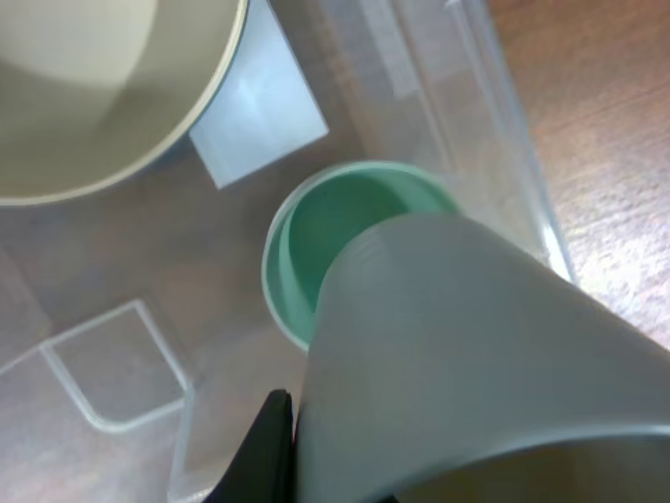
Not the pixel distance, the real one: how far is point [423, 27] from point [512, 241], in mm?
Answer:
about 138 mm
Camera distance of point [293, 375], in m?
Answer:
about 0.30 m
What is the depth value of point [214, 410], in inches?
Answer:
about 12 in
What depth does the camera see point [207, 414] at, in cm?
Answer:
about 30 cm
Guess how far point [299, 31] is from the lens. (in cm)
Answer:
about 25 cm
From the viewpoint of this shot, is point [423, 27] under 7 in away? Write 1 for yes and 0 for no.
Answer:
0
